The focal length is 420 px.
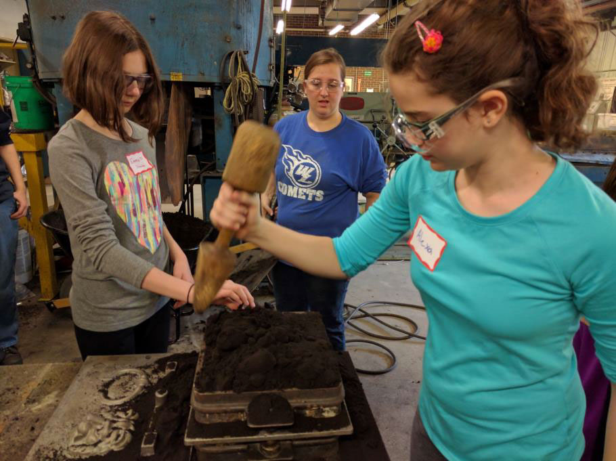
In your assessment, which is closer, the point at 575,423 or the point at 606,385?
the point at 575,423

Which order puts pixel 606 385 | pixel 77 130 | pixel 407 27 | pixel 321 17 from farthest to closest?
pixel 321 17, pixel 77 130, pixel 606 385, pixel 407 27

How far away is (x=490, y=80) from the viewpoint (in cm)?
67

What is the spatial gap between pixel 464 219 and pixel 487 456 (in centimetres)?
47

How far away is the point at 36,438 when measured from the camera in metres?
1.11

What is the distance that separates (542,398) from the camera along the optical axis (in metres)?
0.77

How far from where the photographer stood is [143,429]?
1010 mm

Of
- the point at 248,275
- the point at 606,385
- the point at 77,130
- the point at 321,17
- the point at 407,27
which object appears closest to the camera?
the point at 407,27

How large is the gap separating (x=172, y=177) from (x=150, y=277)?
1722 millimetres

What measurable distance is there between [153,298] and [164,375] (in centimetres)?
27

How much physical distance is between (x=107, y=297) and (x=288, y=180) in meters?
1.02

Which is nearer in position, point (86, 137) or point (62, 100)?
point (86, 137)

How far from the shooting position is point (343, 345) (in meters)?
2.20

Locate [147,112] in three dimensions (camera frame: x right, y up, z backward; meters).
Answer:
(-0.57, 0.42, -1.47)

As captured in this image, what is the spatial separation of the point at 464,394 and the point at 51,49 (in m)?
2.98

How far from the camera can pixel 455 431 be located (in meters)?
0.85

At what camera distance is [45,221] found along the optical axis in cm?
231

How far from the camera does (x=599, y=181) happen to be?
3652mm

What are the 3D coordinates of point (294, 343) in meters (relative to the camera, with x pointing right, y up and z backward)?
(-0.03, -0.27, -1.02)

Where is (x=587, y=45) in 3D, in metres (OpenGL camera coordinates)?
(0.46, 0.31, -0.69)

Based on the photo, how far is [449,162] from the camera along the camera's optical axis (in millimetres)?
747

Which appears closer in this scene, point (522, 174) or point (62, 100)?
point (522, 174)

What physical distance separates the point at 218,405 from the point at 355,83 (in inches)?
501
